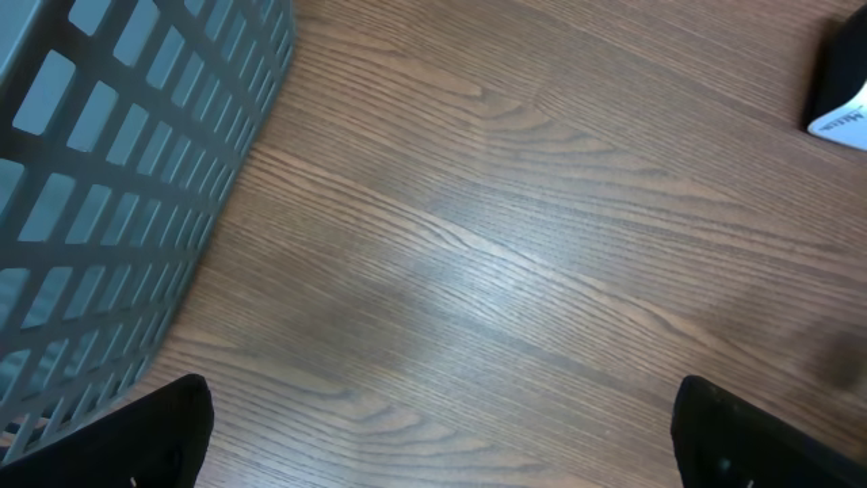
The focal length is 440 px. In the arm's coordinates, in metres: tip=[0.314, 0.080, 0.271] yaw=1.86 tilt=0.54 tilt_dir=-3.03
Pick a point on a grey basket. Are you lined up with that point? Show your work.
Grey basket: at (122, 176)
Where the gripper would land: (400, 310)
Gap right in the picture ≈ -0.128 m
Gap up in the picture ≈ 0.070 m
Picture right, in the arm's axes = (cos(yaw), sin(yaw)) = (cos(1.86), sin(1.86)) = (-0.285, 0.958)
Picture up, in the arm's axes = (-sin(yaw), cos(yaw)) = (-0.958, -0.285)
Move = gap right × picture right + gap up × picture up = -0.128 × (-0.285, 0.958) + 0.070 × (-0.958, -0.285) = (-0.031, -0.143) m
Goal = tip + move = (0.314, 0.080) + (-0.031, -0.143) = (0.283, -0.063) m
Distance to move = √((-0.031)² + (-0.143)²) = 0.146 m
Lined up (within 0.02 m)? 0.146 ≥ 0.02, so no
